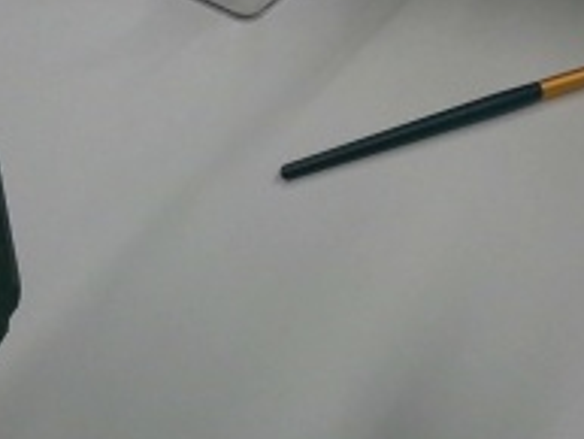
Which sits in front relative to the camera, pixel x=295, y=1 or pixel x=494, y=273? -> pixel x=494, y=273
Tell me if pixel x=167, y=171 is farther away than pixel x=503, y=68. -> No.
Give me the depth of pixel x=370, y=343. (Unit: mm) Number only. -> 198
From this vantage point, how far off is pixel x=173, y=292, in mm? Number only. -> 207
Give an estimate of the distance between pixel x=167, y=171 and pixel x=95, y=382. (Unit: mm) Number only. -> 81
